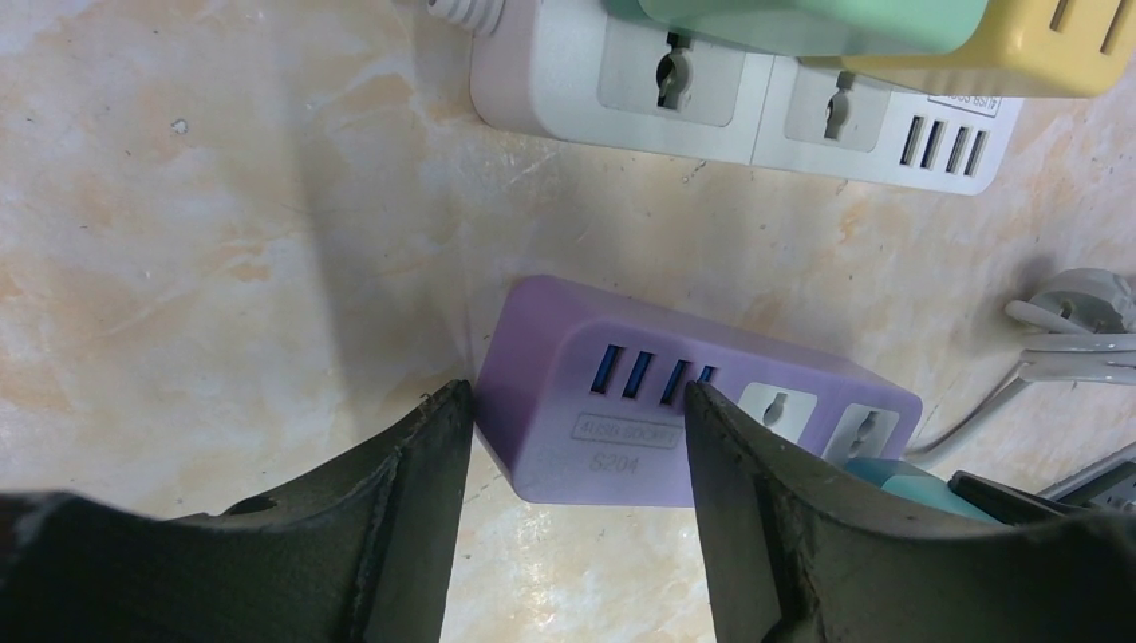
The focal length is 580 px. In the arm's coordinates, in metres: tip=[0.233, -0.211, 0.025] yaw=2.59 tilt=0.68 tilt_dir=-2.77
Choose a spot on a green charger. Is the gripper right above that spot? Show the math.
Green charger: at (791, 27)
Going straight down, the gripper lands at: (577, 396)
Error right in the picture ~ 0.010 m
Error up in the picture ~ 0.080 m
Picture right, in the arm's axes = (cos(yaw), sin(yaw)) = (cos(2.59), sin(2.59)) = (-0.852, 0.524)
Picture up, in the arm's axes = (-sin(yaw), cos(yaw)) = (-0.524, -0.852)
Move = error right * picture right + error up * picture up = 0.010 * (-0.852, 0.524) + 0.080 * (-0.524, -0.852) = (-0.050, -0.063) m
Target = tip + move = (0.233, -0.211) + (-0.050, -0.063) = (0.183, -0.274) m
Length of the move = sqrt((-0.050)**2 + (-0.063)**2) = 0.080 m
Lined up (within 0.02 m)? 0.080 >= 0.02, so no
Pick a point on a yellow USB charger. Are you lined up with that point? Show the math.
Yellow USB charger: at (1046, 47)
Going straight down, the gripper lands at: (577, 396)
Error right in the picture ~ 0.054 m
Error up in the picture ~ 0.079 m
Picture right, in the arm's axes = (cos(yaw), sin(yaw)) = (cos(2.59), sin(2.59)) = (-0.852, 0.524)
Picture up, in the arm's axes = (-sin(yaw), cos(yaw)) = (-0.524, -0.852)
Move = error right * picture right + error up * picture up = 0.054 * (-0.852, 0.524) + 0.079 * (-0.524, -0.852) = (-0.087, -0.039) m
Target = tip + move = (0.233, -0.211) + (-0.087, -0.039) = (0.146, -0.250) m
Length of the move = sqrt((-0.087)**2 + (-0.039)**2) = 0.095 m
Lined up (within 0.02 m)? 0.095 >= 0.02, so no
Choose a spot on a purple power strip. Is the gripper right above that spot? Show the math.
Purple power strip: at (598, 355)
Going straight down, the gripper lands at: (577, 396)
Error right in the picture ~ -0.003 m
Error up in the picture ~ 0.018 m
Picture right, in the arm's axes = (cos(yaw), sin(yaw)) = (cos(2.59), sin(2.59)) = (-0.852, 0.524)
Picture up, in the arm's axes = (-sin(yaw), cos(yaw)) = (-0.524, -0.852)
Move = error right * picture right + error up * picture up = -0.003 * (-0.852, 0.524) + 0.018 * (-0.524, -0.852) = (-0.007, -0.017) m
Target = tip + move = (0.233, -0.211) + (-0.007, -0.017) = (0.226, -0.228) m
Length of the move = sqrt((-0.007)**2 + (-0.017)**2) = 0.018 m
Lined up (within 0.02 m)? 0.018 < 0.02, so yes
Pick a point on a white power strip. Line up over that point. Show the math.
White power strip: at (574, 67)
Going straight down, the gripper lands at: (577, 396)
Error right in the picture ~ -0.011 m
Error up in the picture ~ 0.077 m
Picture right, in the arm's axes = (cos(yaw), sin(yaw)) = (cos(2.59), sin(2.59)) = (-0.852, 0.524)
Picture up, in the arm's axes = (-sin(yaw), cos(yaw)) = (-0.524, -0.852)
Move = error right * picture right + error up * picture up = -0.011 * (-0.852, 0.524) + 0.077 * (-0.524, -0.852) = (-0.031, -0.071) m
Target = tip + move = (0.233, -0.211) + (-0.031, -0.071) = (0.202, -0.282) m
Length of the move = sqrt((-0.031)**2 + (-0.071)**2) = 0.077 m
Lined up before the move (within 0.02 m)? 0.077 >= 0.02, so no
